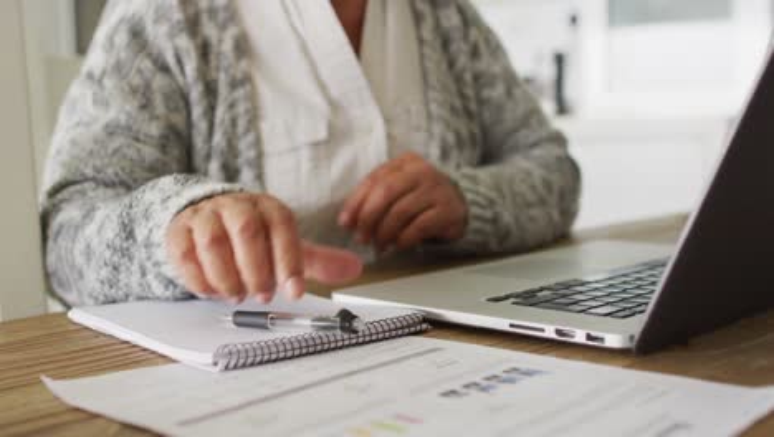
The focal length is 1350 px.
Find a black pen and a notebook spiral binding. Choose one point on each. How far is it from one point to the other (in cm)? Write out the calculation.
Black pen: at (298, 321), depth: about 124.2 cm
Notebook spiral binding: at (313, 343), depth: about 117.6 cm
Gap across the image: about 2.2 cm
Depth gap = 124.2 - 117.6 = 6.6 cm
Straight-line distance = sqrt(gap across the image^2 + depth gap^2) = sqrt(2.2^2 + 6.6^2) = 7.0 cm
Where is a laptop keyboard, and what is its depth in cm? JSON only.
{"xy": [596, 293], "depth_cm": 133.2}
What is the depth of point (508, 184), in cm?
190.9
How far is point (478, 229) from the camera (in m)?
1.818
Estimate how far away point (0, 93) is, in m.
1.506
